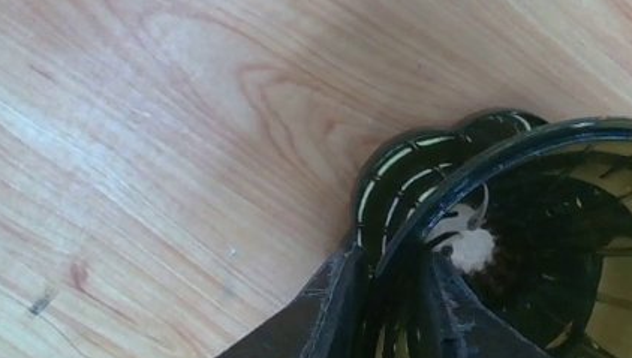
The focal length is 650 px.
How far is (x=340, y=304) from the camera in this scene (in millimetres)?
107

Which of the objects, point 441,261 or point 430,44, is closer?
point 441,261

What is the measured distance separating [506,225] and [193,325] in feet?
0.340

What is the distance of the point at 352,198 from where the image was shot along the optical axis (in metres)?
0.206

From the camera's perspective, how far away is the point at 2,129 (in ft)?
0.643

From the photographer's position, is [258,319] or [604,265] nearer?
[604,265]

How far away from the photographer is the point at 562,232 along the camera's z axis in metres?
0.172

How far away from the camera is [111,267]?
8.13 inches

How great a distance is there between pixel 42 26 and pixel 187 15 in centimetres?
4.0

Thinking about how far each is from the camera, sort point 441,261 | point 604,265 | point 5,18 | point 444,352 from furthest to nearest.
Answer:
point 5,18
point 604,265
point 441,261
point 444,352

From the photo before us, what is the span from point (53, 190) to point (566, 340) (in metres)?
0.155

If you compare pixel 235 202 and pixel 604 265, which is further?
pixel 235 202

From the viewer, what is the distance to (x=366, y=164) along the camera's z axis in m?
0.206

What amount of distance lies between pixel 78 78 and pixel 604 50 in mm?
164

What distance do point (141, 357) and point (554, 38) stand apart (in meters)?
0.168

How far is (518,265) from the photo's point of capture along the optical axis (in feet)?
0.611

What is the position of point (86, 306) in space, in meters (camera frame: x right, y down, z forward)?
(-0.070, 0.039, 0.208)

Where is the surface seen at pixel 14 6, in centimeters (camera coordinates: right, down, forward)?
(-8.3, -4.8, 19.0)

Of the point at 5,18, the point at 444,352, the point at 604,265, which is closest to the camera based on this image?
the point at 444,352

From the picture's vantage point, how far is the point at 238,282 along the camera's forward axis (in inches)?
8.30

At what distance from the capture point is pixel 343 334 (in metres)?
0.106

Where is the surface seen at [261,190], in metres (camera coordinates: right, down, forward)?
(-0.016, 0.004, 0.206)

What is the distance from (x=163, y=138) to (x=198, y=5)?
0.041 meters
